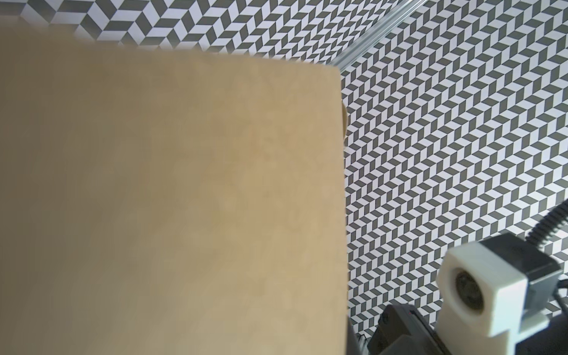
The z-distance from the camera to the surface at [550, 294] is 10.9 cm.
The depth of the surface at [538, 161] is 55.1 cm.
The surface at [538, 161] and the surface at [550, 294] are 67.5 cm apart.
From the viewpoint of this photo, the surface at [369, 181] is 73.5 cm away.
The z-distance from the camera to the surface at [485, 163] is 60.1 cm.
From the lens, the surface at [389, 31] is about 66.9 cm away.
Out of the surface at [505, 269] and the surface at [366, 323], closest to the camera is the surface at [505, 269].
